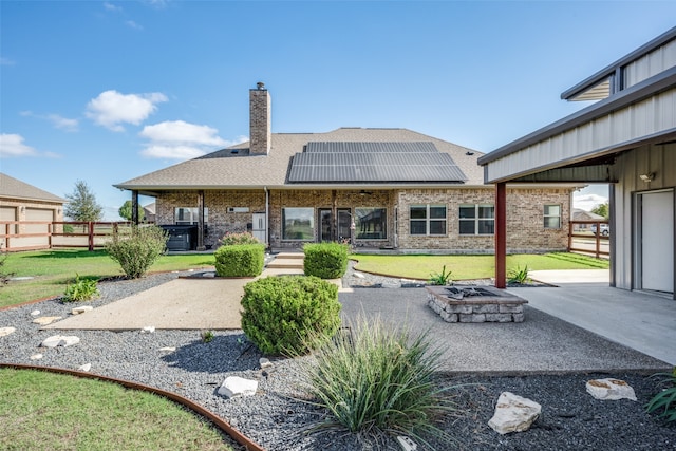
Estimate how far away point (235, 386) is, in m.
3.03
